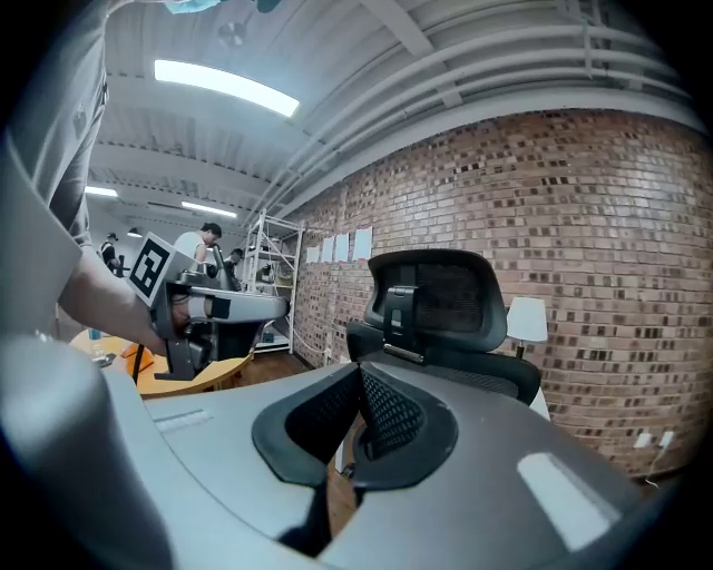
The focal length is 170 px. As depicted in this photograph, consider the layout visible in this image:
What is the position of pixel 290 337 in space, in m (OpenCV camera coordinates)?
(-0.967, 0.793, 2.206)

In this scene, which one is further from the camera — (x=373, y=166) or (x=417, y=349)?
(x=373, y=166)

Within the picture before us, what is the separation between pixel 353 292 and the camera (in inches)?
57.76

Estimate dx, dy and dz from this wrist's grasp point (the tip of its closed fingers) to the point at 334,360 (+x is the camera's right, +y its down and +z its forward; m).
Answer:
(-0.233, 0.729, 1.467)

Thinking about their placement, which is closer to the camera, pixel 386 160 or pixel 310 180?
pixel 386 160

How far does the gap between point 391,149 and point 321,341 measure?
2.032m

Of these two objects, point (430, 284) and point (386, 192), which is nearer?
point (430, 284)

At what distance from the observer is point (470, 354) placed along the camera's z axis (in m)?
0.237

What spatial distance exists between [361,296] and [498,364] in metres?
1.206

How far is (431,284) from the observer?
0.293 meters

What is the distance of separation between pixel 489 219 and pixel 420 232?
43.7 cm

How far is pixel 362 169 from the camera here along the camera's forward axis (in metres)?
1.538

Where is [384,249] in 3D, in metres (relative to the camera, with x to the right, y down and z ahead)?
(0.200, -0.244, 1.270)

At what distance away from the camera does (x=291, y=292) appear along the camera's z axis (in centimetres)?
223.4

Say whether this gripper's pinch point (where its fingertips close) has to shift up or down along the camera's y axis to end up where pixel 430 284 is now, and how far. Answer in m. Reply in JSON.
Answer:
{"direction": "up", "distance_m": 0.048}

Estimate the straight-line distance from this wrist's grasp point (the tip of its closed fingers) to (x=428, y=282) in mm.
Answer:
238

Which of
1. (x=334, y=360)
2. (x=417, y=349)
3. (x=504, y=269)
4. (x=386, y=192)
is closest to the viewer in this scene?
(x=417, y=349)

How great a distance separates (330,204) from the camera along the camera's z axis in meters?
1.876

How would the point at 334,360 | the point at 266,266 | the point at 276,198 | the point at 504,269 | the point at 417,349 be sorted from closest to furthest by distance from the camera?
1. the point at 417,349
2. the point at 504,269
3. the point at 334,360
4. the point at 266,266
5. the point at 276,198

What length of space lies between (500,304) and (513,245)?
29.02 inches

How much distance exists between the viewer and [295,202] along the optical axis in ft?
8.731

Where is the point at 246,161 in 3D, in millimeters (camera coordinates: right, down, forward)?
(-1795, -1919, 2057)

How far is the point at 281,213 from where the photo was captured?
3.185 m

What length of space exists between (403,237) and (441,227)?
0.906ft

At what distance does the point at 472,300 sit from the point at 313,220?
2.199 m

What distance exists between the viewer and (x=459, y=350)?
0.818 feet

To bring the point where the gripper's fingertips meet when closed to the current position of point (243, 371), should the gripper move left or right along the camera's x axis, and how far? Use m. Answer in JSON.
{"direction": "left", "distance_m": 1.271}
